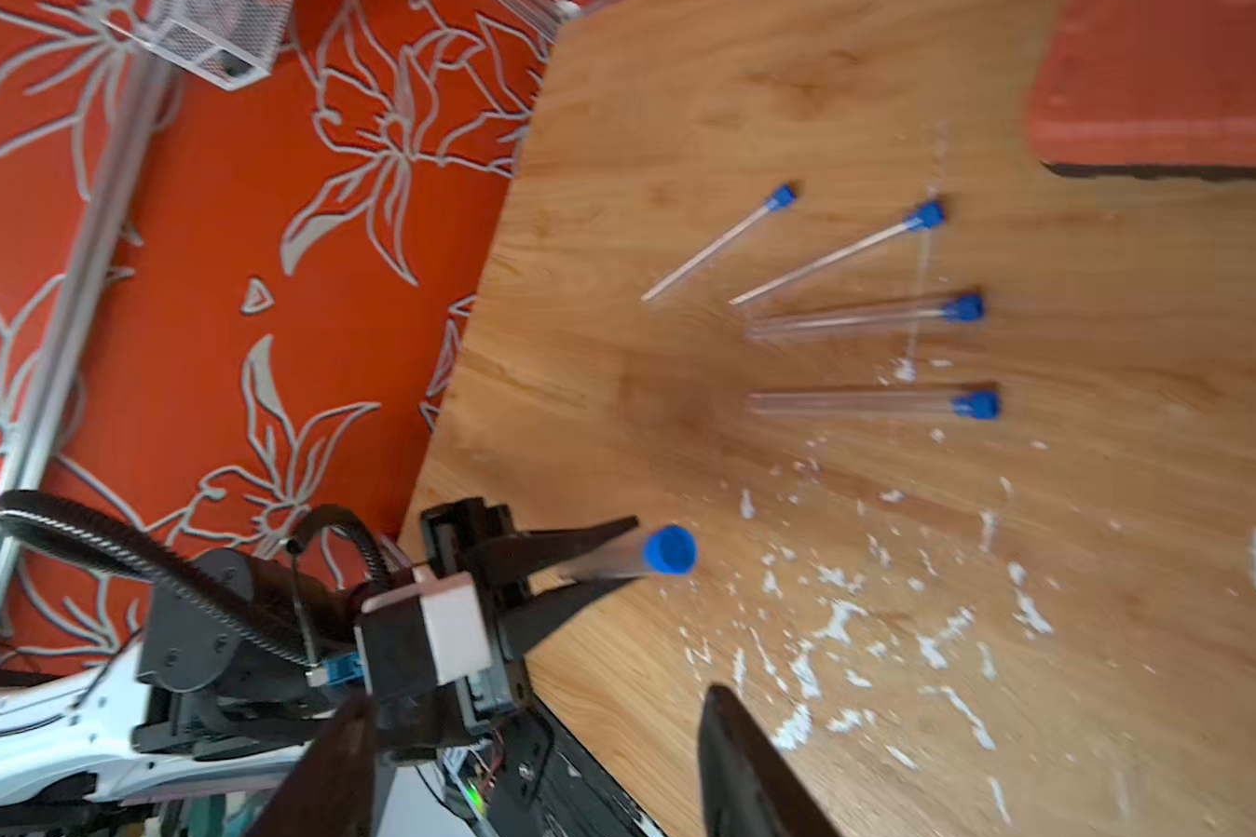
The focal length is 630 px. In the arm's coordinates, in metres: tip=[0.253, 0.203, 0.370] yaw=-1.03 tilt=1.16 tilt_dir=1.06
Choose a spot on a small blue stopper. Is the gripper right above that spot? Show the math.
Small blue stopper: pixel (928, 214)
Spot straight below the gripper: (1091, 715)
Offset right in the picture ≈ 0.001 m
Offset up in the picture ≈ 0.274 m
Picture right, in the arm's axes = (cos(yaw), sin(yaw)) = (cos(-1.03), sin(-1.03)) = (0.515, -0.857)
Picture up, in the arm's axes = (-sin(yaw), cos(yaw)) = (0.857, 0.515)
Move = offset right * picture right + offset up * picture up = 0.001 * (0.515, -0.857) + 0.274 * (0.857, 0.515) = (0.235, 0.140) m
Target = tip + move = (0.253, 0.203) + (0.235, 0.140) = (0.488, 0.343) m
Distance to move = sqrt(0.235^2 + 0.140^2) = 0.274 m
Lined up (within 0.02 m)? 0.274 >= 0.02, so no
